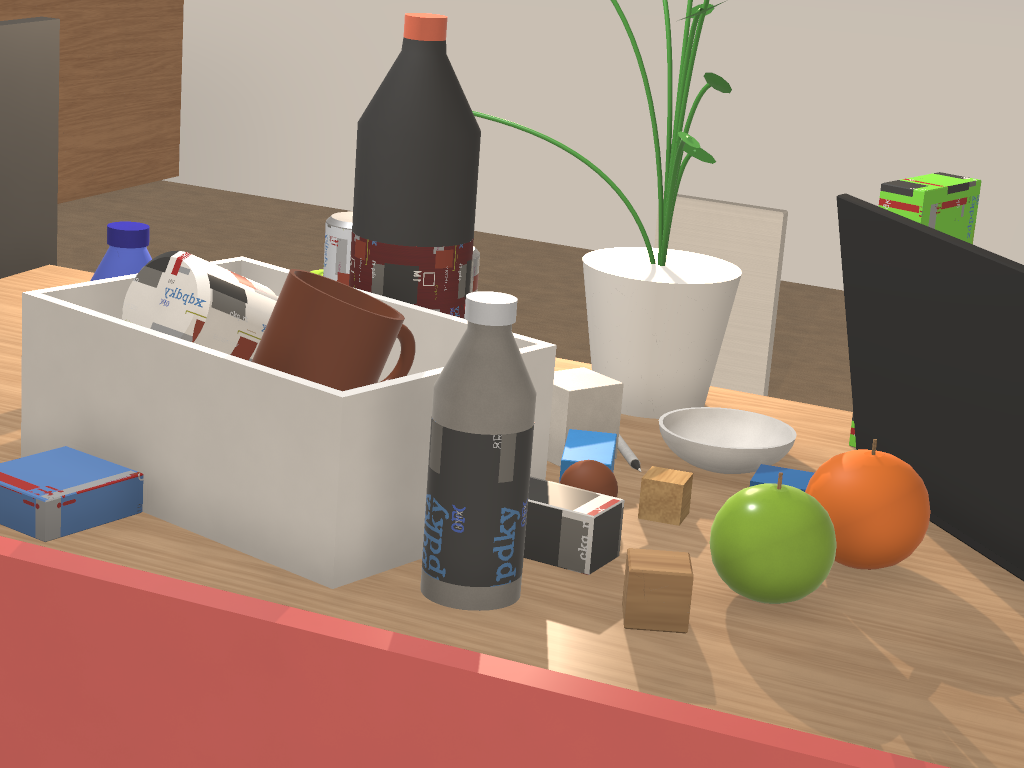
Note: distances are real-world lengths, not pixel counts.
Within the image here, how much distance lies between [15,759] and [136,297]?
1.476 feet

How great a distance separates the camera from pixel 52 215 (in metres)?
1.96

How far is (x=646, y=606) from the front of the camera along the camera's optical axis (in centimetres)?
119.7

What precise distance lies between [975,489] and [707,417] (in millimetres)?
259

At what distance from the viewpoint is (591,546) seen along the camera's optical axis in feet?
4.18

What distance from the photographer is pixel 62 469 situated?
131.8 cm

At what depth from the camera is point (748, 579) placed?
1230mm

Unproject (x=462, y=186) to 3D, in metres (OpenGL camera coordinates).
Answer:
(-0.035, 0.139, -1.443)

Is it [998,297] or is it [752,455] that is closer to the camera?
[998,297]

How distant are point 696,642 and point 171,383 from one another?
0.37 meters

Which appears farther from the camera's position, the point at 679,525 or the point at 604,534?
the point at 679,525

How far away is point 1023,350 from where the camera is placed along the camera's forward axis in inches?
49.55

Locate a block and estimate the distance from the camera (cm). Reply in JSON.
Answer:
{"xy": [657, 590], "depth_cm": 119.5}

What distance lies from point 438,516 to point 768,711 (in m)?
0.23

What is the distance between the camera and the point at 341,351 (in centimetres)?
127.6

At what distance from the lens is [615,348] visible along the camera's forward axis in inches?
63.27

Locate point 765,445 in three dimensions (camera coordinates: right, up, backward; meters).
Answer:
(0.190, -0.046, -1.536)

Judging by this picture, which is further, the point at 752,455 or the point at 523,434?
the point at 752,455
